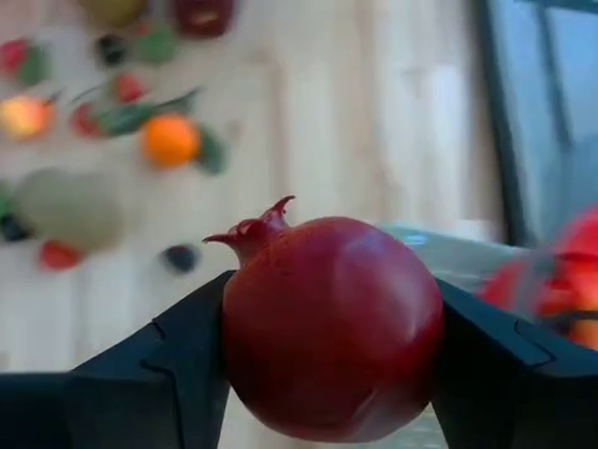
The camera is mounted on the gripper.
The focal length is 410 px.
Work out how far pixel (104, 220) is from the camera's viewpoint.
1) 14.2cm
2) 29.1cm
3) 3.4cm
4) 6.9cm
2) 29.1cm
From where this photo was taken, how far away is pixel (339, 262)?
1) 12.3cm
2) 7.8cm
2) 7.8cm
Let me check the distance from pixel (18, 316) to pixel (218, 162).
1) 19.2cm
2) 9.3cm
1) 19.2cm
